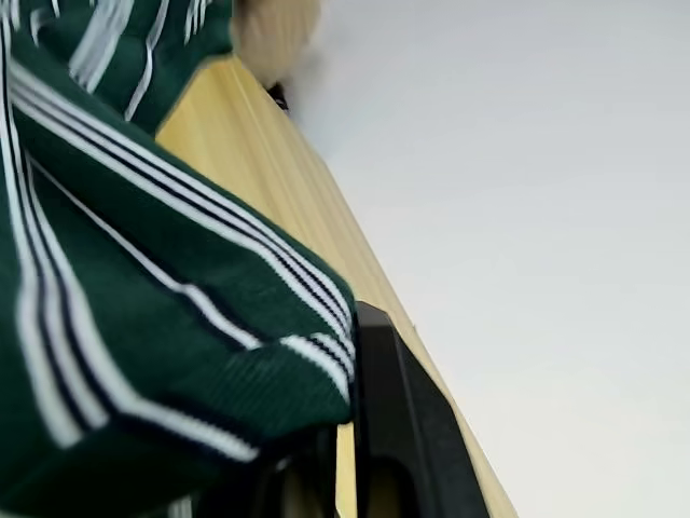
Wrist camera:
Between the point at (319, 324) and the point at (248, 140), which is nearer the lens?

The point at (319, 324)

What's the straight distance from the point at (42, 495) over to the point at (123, 335)?

Roughly 45 mm

Who's closer to the camera, the point at (257, 139) or the point at (162, 317)?

The point at (162, 317)

Tell me how far it is between the point at (257, 139) and the point at (248, 140).

Roughly 45 mm

90 mm — is the point at (298, 300) closer than that to the camera? Return a boolean.

True

Judge whether the point at (123, 335) lies more than 140 mm away from the camera. Return a boolean.

False

Distance, the point at (162, 317) to the point at (298, 300)?

Roughly 27 mm

